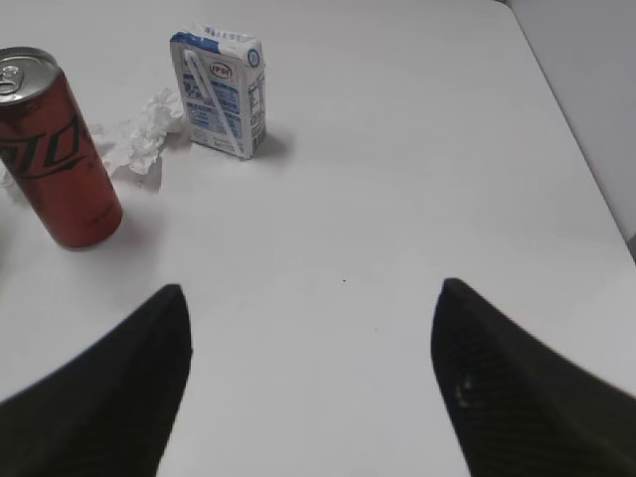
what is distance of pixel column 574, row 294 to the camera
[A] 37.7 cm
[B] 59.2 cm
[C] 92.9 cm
[A] 37.7 cm
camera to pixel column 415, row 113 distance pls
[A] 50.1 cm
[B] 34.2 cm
[A] 50.1 cm
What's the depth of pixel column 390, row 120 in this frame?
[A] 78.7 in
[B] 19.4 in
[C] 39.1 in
[B] 19.4 in
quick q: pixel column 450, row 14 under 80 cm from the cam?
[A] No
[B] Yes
[B] Yes
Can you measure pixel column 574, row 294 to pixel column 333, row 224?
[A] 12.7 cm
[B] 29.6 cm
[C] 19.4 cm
[C] 19.4 cm
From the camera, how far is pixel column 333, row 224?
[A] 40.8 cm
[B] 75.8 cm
[A] 40.8 cm
